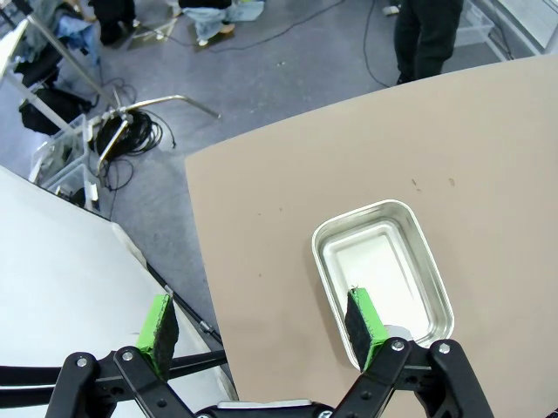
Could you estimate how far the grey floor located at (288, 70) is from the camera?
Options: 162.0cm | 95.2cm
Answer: 162.0cm
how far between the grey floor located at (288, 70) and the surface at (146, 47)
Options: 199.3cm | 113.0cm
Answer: 113.0cm
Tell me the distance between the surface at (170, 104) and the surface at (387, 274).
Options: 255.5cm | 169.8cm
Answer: 169.8cm
